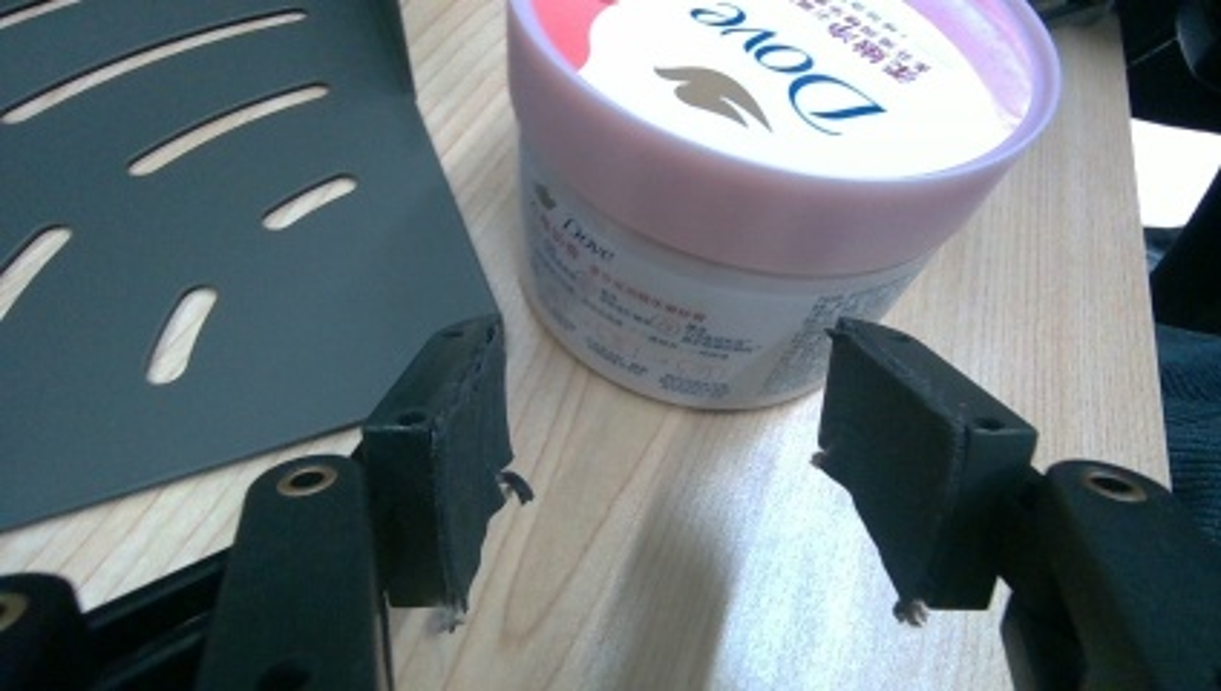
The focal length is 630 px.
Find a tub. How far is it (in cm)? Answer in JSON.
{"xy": [750, 188], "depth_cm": 9.0}
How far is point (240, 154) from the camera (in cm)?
16.8
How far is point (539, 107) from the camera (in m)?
0.101
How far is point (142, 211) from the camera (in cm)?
15.4
